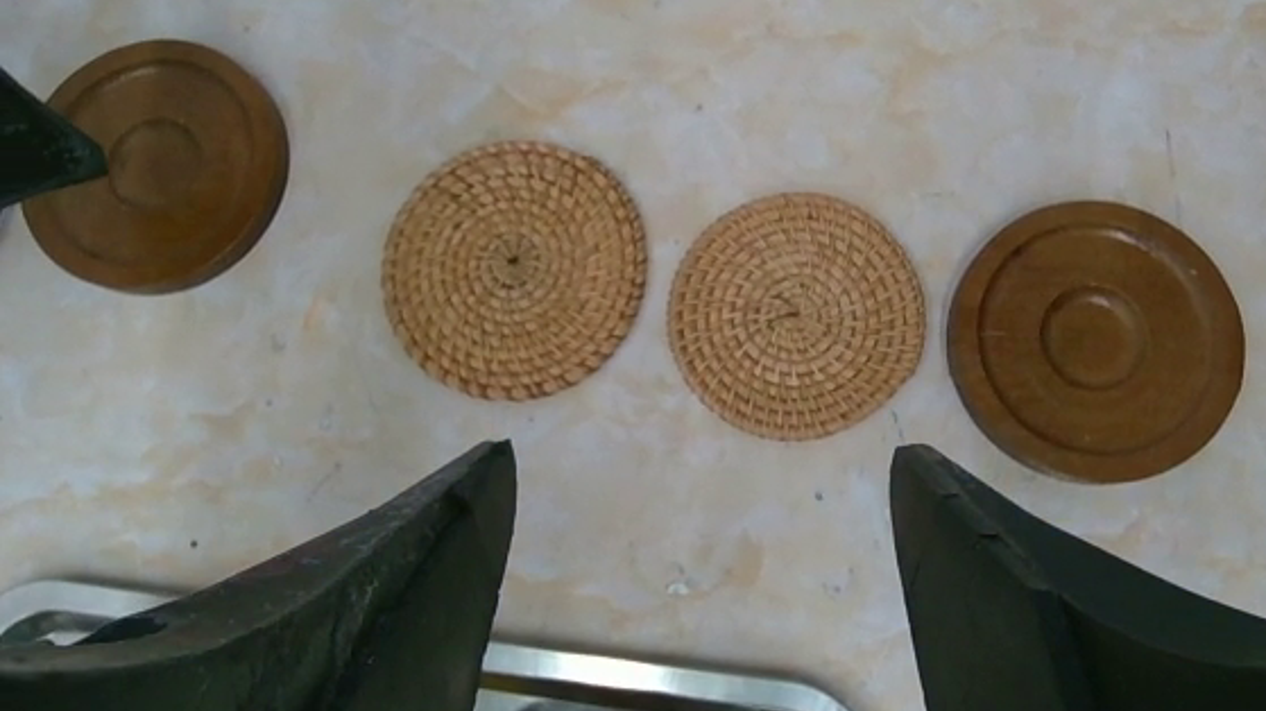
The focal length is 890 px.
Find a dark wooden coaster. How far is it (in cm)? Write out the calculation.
Position in the image: (1095, 327)
Opposite edges: (947, 341), (1244, 341)
Size in pixels = 1244 - 947 = 297 px
Real size ≈ 11.1 cm
Depth = focal length × real size / size in pixels = 890 × 11.1 / 297 = 33.3 cm
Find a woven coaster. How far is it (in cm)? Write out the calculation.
Position in the image: (798, 304)
Opposite edges: (683, 372), (907, 260)
Size in pixels = √((907 - 683)² + (372 - 260)²) = 250 px
Real size ≈ 9.8 cm
Depth = focal length × real size / size in pixels = 890 × 9.8 / 250 = 34.9 cm
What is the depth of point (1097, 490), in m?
0.333
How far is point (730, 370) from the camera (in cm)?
34.4
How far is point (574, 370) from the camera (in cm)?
34.6
